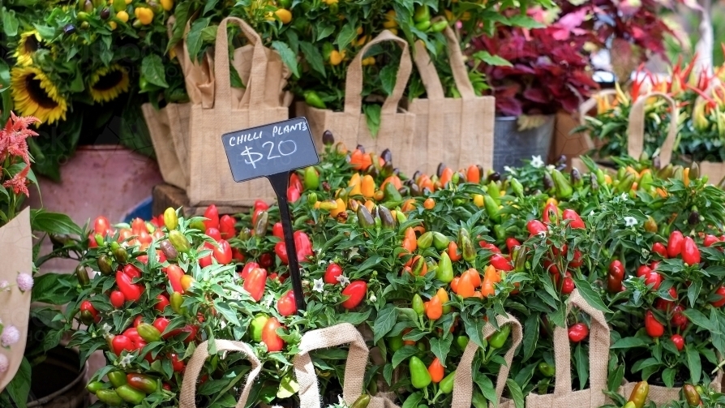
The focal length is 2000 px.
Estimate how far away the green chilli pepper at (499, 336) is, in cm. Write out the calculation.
Edges: (488, 344), (511, 327)
True span ≈ 3.8 cm
Span in the image = √((511 − 488)² + (344 − 327)²) = 29 px
Distance from the camera = focal length × true span ÷ span in the image = 2000 × 3.8 ÷ 29 = 262.1 cm
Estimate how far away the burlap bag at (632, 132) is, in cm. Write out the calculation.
Edges: (580, 123), (677, 123)
True span ≈ 16.3 cm
Span in the image = 677 − 580 = 97 px
Distance from the camera = focal length × true span ÷ span in the image = 2000 × 16.3 ÷ 97 = 336.1 cm
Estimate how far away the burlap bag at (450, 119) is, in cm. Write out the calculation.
Edges: (452, 29), (446, 165)
True span ≈ 22.0 cm
Span in the image = √((452 − 446)² + (165 − 29)²) = 136 px
Distance from the camera = focal length × true span ÷ span in the image = 2000 × 22.0 ÷ 136 = 323.5 cm
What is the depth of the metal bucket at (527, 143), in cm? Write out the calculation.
Edges: (493, 143), (551, 143)
True span ≈ 10.1 cm
Span in the image = 551 − 493 = 58 px
Distance from the camera = focal length × true span ÷ span in the image = 2000 × 10.1 ÷ 58 = 348.3 cm
